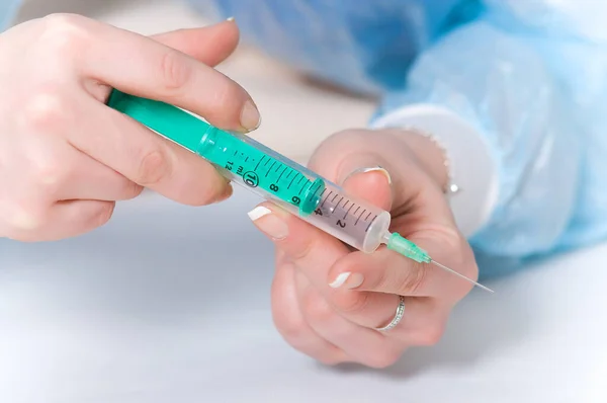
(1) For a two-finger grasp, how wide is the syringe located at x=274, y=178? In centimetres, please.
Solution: That'd be about 1.6 cm.
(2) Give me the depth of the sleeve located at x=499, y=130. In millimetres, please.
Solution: The camera is 513 mm from the sleeve located at x=499, y=130.
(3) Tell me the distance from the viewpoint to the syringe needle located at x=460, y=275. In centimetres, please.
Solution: I'd say 39.4 cm.
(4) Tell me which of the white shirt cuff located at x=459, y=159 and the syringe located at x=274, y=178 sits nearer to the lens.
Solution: It looks like the syringe is nearer.
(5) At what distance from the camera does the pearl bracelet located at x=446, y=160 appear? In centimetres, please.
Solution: I'd say 49.0 cm.
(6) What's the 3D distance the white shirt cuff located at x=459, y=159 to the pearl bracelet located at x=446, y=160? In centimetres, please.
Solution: They're about 0.9 cm apart.
